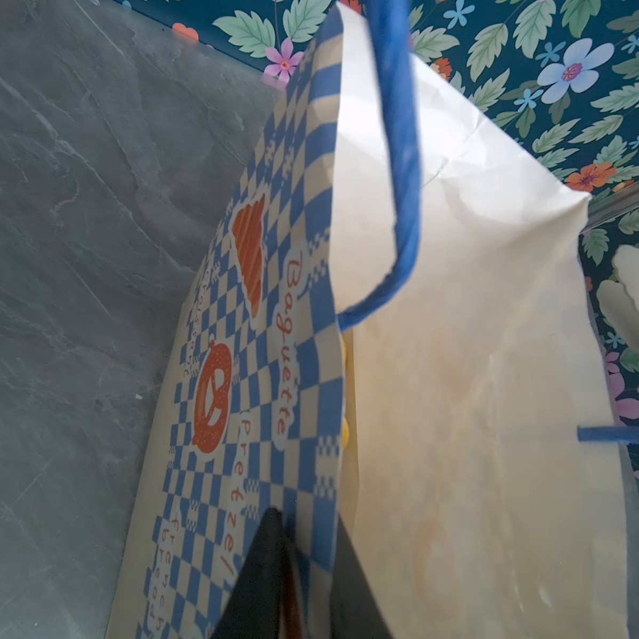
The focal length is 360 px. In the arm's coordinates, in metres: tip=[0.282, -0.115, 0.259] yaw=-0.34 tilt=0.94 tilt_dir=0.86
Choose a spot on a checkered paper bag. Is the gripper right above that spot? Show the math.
Checkered paper bag: at (240, 435)
Spot straight below the gripper: (173, 493)
Error right in the image ≈ -0.010 m (measured parallel to the ground, though from here the point appears right of the landing spot)
Error up in the image ≈ 0.024 m
Image right, in the arm's axes = (cos(yaw), sin(yaw)) = (cos(-0.34), sin(-0.34)) = (0.943, -0.333)
Image up, in the arm's axes = (-sin(yaw), cos(yaw)) = (0.333, 0.943)
Move = error right × image right + error up × image up = -0.010 × (0.943, -0.333) + 0.024 × (0.333, 0.943) = (-0.001, 0.026) m
Goal = tip + move = (0.282, -0.115) + (-0.001, 0.026) = (0.281, -0.089) m
Length of the move = √((-0.001)² + 0.026²) = 0.026 m
Lined up (within 0.02 m)? 0.026 ≥ 0.02, so no
